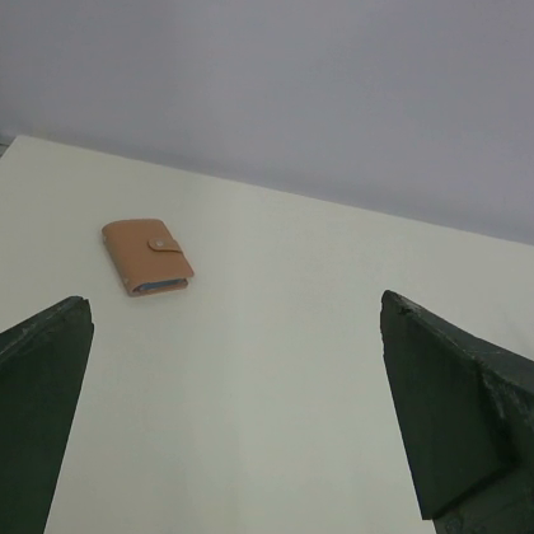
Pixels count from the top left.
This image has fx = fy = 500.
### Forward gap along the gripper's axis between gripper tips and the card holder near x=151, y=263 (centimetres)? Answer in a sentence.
In the pointing direction, the distance still to close between the jaws and the card holder near x=151, y=263 is 25.7 centimetres.

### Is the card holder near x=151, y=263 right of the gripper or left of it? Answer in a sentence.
In the photo, the card holder near x=151, y=263 is found to the left of the gripper.

